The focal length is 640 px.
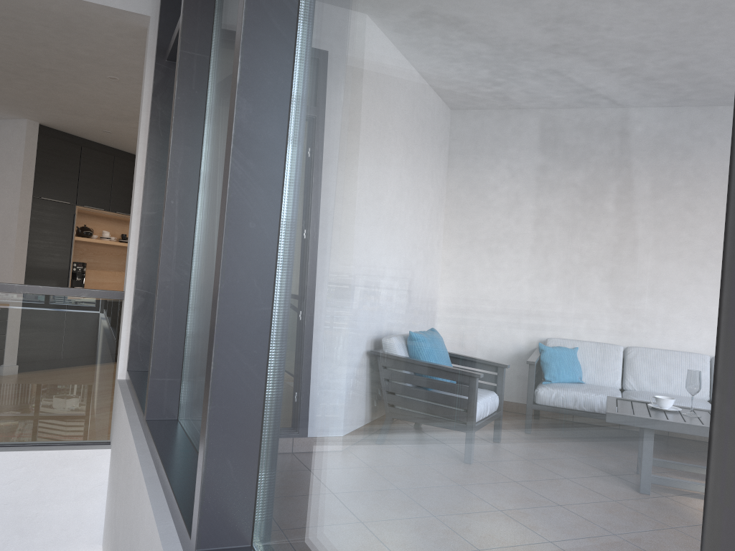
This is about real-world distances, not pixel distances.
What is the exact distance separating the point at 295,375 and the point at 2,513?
3.05 m

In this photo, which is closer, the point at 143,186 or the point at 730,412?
the point at 730,412

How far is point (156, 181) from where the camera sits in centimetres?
365

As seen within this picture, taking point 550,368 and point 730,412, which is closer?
point 730,412

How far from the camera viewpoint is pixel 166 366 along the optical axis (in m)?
2.51

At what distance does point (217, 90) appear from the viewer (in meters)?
2.36

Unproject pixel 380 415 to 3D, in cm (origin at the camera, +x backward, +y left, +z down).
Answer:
(-88, -2, 19)

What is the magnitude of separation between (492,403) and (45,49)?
476cm

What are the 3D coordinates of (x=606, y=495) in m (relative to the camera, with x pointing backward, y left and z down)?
(-0.50, -0.19, 0.17)

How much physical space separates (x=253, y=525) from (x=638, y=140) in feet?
3.96

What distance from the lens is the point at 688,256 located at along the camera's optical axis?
0.45m

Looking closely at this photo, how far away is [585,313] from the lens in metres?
0.54

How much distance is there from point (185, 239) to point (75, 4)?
199cm

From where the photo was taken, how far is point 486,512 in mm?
641

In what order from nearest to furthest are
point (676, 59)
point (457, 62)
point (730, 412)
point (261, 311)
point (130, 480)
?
1. point (730, 412)
2. point (676, 59)
3. point (457, 62)
4. point (261, 311)
5. point (130, 480)

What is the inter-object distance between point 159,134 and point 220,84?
59.6 inches

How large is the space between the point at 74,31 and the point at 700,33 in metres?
4.36

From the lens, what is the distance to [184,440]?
87.9 inches

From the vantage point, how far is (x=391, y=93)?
37.0 inches

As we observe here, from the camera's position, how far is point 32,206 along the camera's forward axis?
683cm

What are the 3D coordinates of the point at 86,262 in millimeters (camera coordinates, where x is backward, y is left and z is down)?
(-8346, 3685, -174)

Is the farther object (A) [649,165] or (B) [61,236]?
(B) [61,236]

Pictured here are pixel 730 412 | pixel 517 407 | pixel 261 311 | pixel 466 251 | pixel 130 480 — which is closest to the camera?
pixel 730 412
